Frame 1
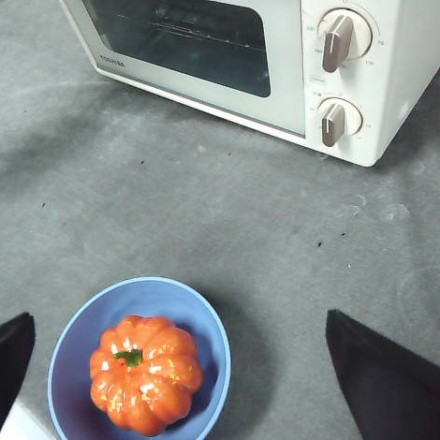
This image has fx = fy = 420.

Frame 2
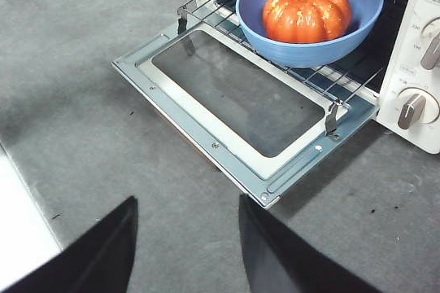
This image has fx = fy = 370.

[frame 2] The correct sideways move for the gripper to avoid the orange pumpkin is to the left.
